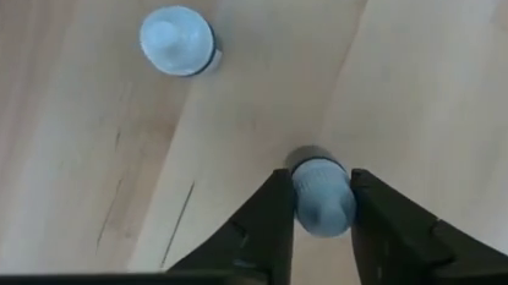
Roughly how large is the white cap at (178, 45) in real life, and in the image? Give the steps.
Real size ≈ 1.7 cm
Edge pixels: (166, 7), (188, 75)
Size in the image = √((188 − 166)² + (75 − 7)²) = 71 px
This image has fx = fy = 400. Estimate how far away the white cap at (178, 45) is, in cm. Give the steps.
Distance = focal length × real size / size in the image = 400 × 1.7 / 71 = 9.6 cm
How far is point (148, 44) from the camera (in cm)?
8.8
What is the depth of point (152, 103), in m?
0.134
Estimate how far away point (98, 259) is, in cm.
13.9
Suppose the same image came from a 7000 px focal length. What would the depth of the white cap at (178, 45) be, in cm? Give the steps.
Distance = focal length × real size / size in the image = 7000 × 1.7 / 71 = 167.6 cm
